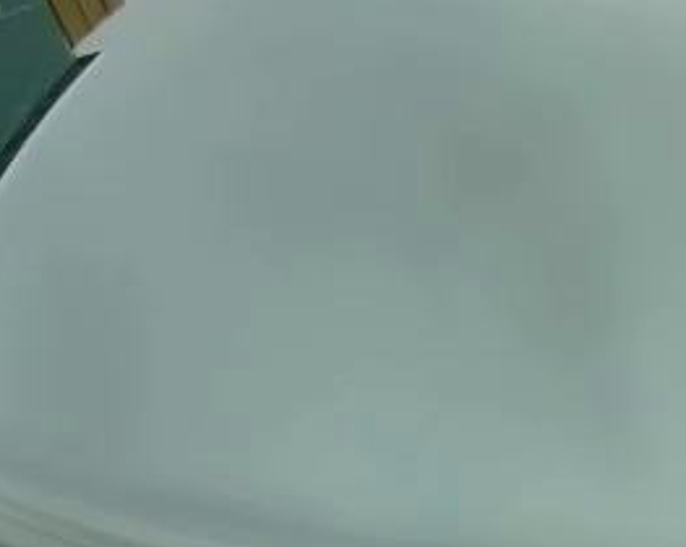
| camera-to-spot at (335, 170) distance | 66.4 cm. |
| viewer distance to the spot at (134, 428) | 47.4 cm. |
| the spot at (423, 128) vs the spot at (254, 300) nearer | The spot at (254, 300). |
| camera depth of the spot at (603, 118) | 71.6 cm. |
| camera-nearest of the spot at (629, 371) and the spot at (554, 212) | The spot at (629, 371). |
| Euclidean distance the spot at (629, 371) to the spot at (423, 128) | 52.4 cm. |
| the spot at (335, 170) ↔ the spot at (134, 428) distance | 46.6 cm. |
